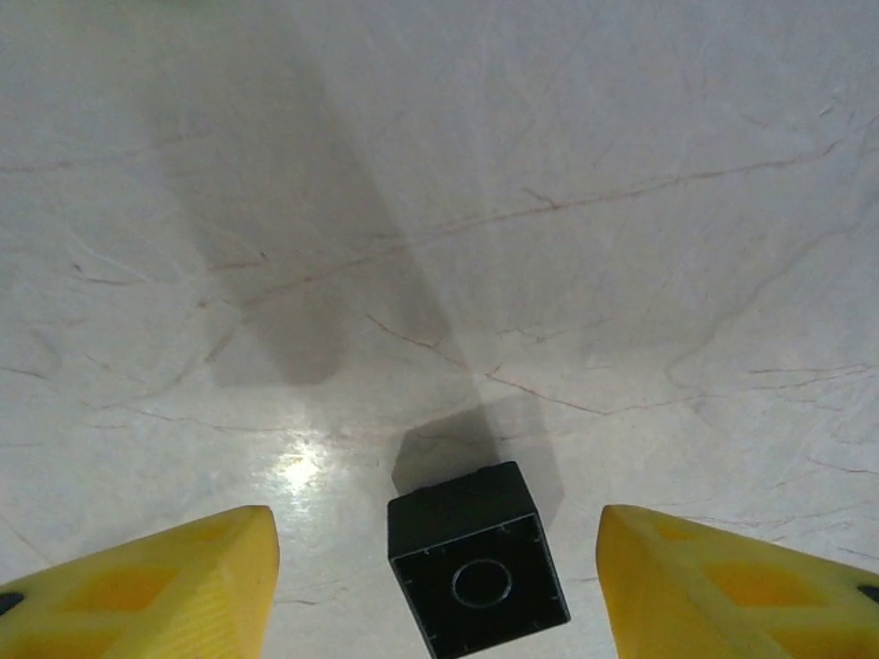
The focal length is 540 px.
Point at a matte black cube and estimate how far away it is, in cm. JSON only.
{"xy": [469, 552], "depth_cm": 11.0}
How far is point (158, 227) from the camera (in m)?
0.107
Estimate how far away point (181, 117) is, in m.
0.101
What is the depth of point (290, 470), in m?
0.126
